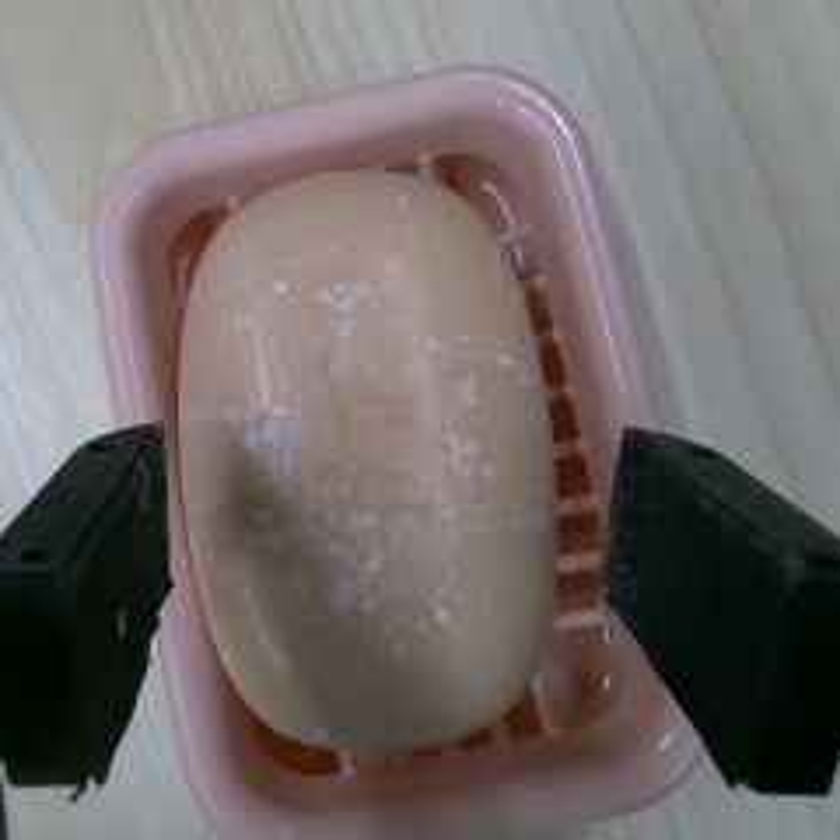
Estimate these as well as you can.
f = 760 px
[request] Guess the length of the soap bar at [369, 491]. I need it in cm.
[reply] Estimated 9.0 cm.
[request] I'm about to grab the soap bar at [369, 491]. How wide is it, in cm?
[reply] I'd put it at 5.6 cm.
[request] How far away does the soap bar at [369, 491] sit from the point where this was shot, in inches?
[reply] Estimated at 4.4 in.
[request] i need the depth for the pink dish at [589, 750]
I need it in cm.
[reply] 12.1 cm, roughly.
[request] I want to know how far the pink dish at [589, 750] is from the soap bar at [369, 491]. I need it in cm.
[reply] About 5.7 cm, straight-line.
